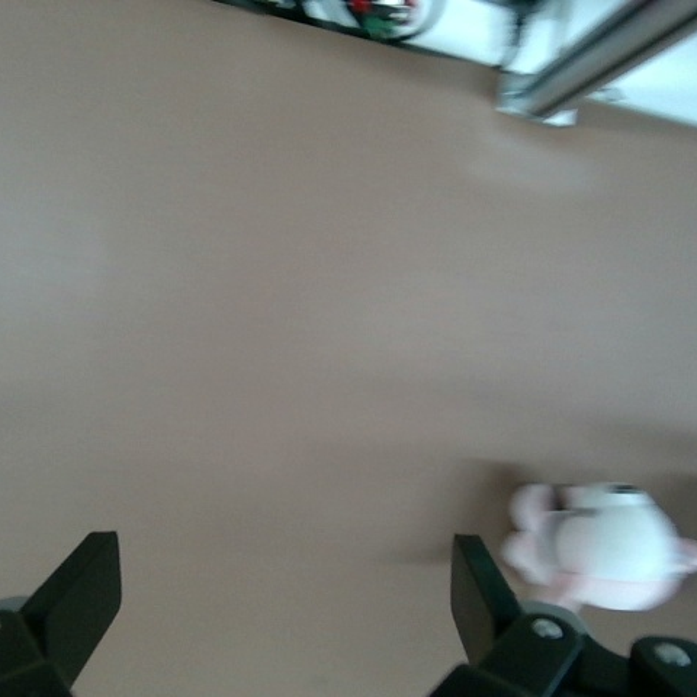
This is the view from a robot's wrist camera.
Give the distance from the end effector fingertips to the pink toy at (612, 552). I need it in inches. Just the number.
16.5
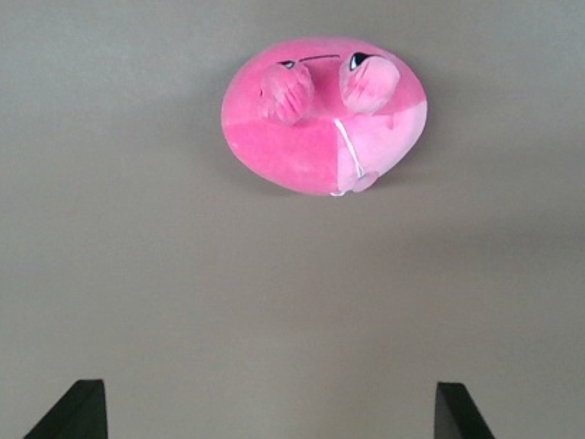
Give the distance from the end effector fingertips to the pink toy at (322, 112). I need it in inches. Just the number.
12.7
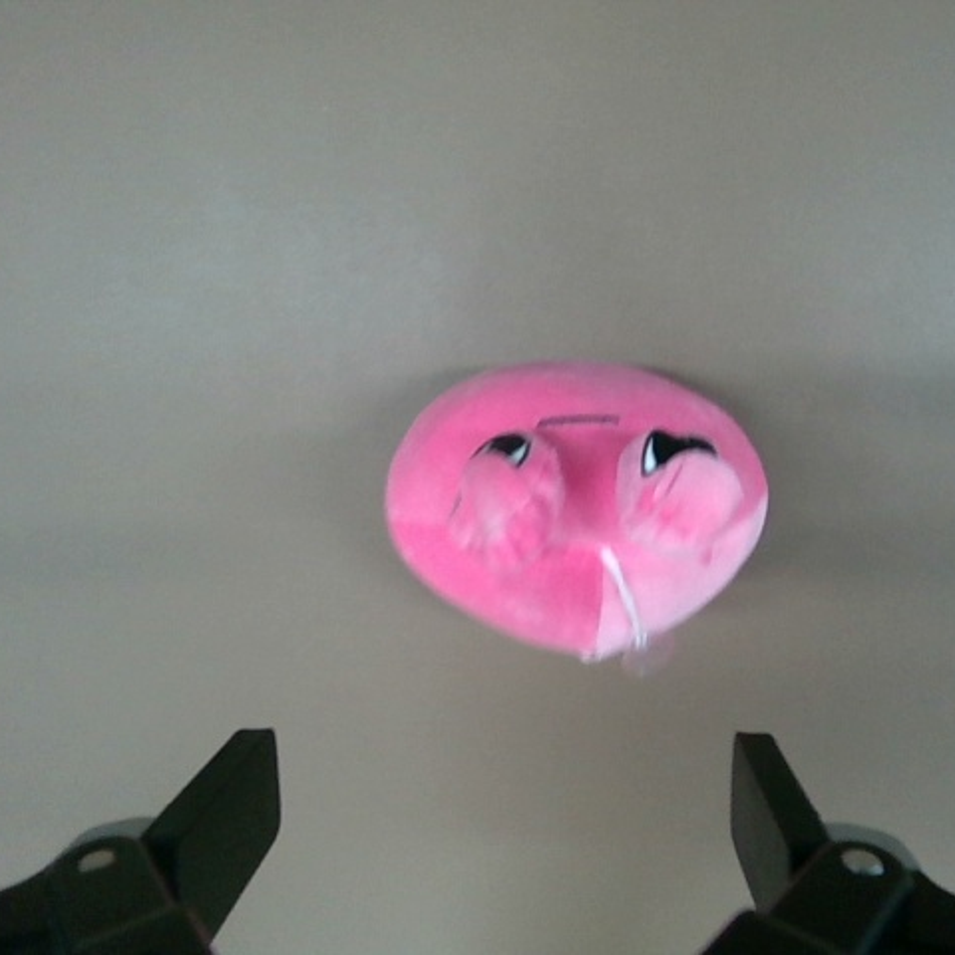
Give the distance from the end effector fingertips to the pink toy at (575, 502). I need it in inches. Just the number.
6.2
